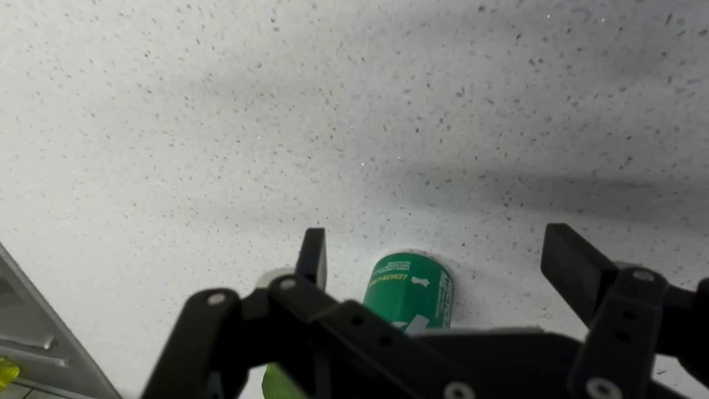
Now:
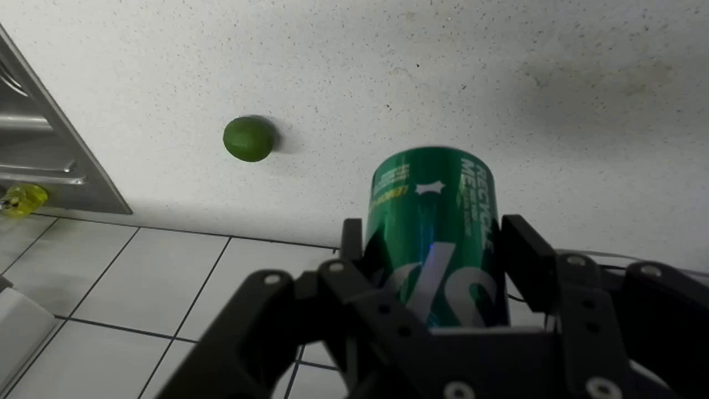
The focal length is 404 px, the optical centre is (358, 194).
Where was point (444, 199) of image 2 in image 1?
moved
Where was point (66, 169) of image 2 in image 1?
[46, 345]
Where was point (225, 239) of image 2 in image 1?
out of view
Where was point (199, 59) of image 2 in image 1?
[238, 279]
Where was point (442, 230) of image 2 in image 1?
moved
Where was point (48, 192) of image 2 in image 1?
[21, 367]
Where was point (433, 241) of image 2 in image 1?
moved
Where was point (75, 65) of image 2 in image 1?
[65, 259]
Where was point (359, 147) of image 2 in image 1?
out of view
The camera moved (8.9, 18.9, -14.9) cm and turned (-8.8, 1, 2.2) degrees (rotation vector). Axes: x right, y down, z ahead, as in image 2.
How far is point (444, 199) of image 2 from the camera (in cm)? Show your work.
Match in image 1: it moved, so can't triangulate
Depth by eye ~ 15.3 cm
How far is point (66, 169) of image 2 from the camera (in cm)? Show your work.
Match in image 1: (46, 345)
Lens distortion: small
With the camera's turn undone = (46, 345) rotated by (8.8, -1, -2.2) degrees = (54, 291)
Disparity in y = 291 - 169 = 122 px
Pixels from centre = 291 - 194 = 97 px
Depth = (focal length * move down - pixels from centre * move ahead) / disparity = (404 * 18.9 - 97 * (-14.9)) / 122 = (7635.6 - (-1445.3)) / 122 = 9080.9 / 122 = 74.4 cm
